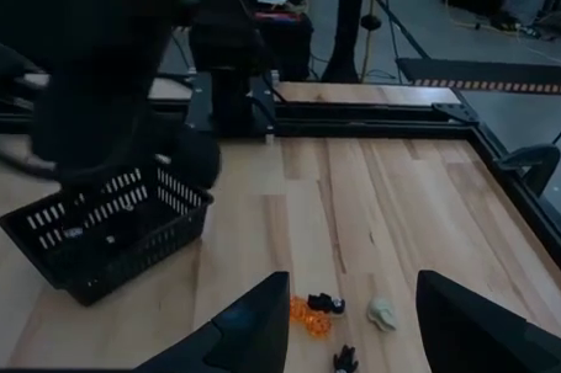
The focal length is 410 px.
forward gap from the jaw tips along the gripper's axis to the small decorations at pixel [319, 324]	0.210 m.
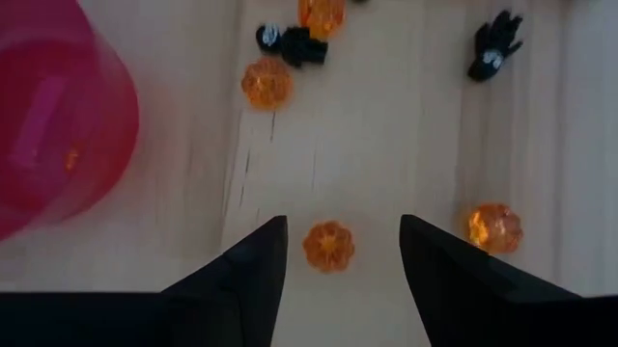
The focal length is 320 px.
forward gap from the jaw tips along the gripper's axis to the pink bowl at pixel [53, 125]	0.056 m.
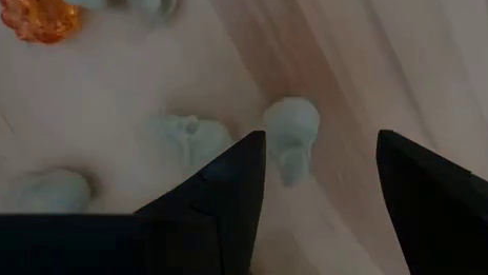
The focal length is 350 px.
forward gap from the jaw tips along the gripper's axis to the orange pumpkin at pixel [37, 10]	0.027 m.
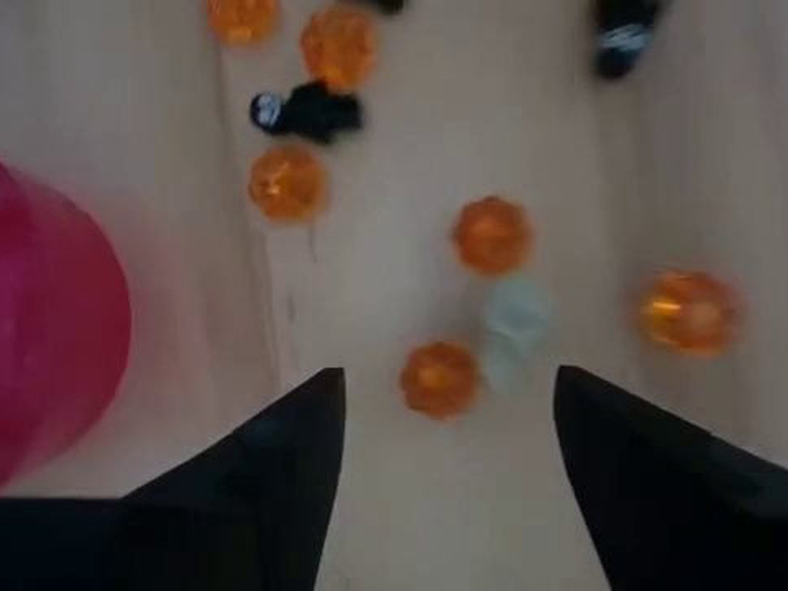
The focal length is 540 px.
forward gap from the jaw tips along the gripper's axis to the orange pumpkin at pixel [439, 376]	0.051 m.
